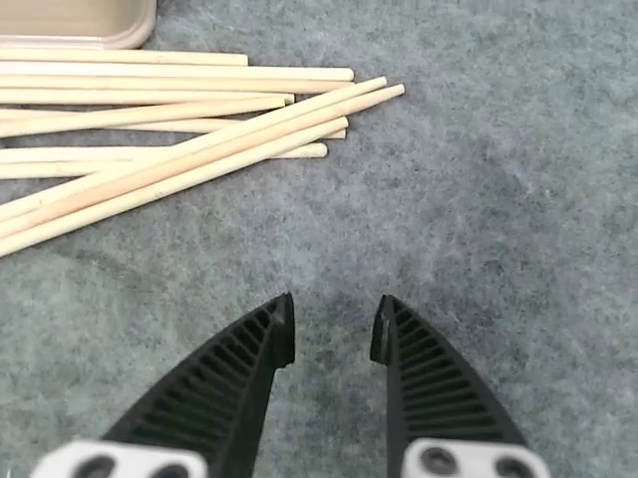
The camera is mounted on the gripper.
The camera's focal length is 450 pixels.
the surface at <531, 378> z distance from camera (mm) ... 156
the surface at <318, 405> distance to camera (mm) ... 146
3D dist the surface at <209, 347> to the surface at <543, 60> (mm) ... 186
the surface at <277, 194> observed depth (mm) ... 170
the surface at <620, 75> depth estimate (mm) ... 200
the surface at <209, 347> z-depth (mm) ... 104
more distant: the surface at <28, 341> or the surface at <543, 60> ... surface at <543, 60>
